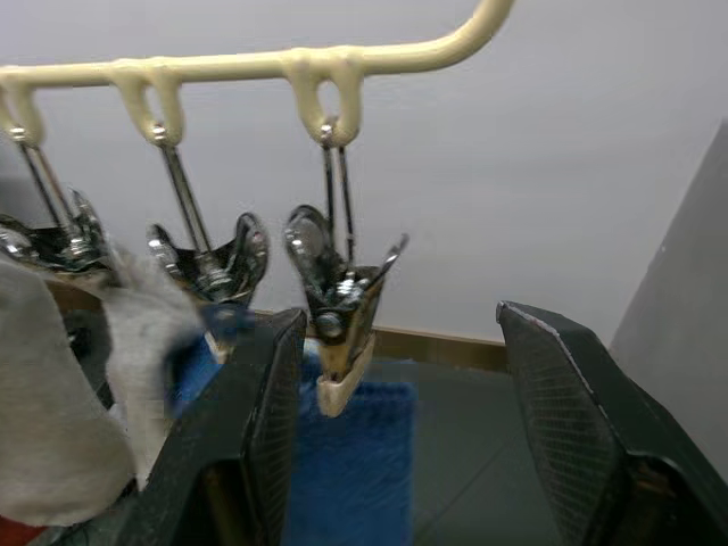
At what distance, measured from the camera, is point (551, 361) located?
0.080m

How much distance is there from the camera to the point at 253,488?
0.061 metres

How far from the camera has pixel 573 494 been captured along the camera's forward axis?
0.071 m

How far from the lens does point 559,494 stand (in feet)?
0.245

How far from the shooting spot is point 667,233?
29.99 inches

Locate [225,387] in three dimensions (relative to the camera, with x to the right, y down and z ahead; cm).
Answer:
(-2.3, 1.9, 7.3)

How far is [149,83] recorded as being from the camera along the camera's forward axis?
18.3 cm

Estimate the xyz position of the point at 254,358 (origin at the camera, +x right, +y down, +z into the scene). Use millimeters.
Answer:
(-19, 15, 76)

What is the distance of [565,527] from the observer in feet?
0.234

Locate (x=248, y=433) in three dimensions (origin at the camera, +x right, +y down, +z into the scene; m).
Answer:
(-0.017, 0.024, 0.064)

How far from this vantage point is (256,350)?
0.078 m

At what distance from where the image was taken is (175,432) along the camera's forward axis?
0.220ft
